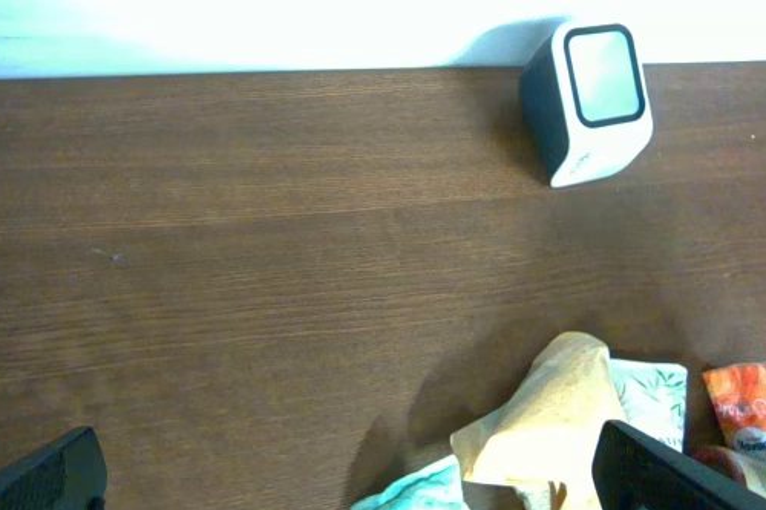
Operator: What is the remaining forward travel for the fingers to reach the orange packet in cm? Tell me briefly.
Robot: The along-axis distance from the fingertips to the orange packet works out to 23.4 cm.
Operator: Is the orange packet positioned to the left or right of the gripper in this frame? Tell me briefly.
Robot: The side of the gripper that the orange packet is on is the right.
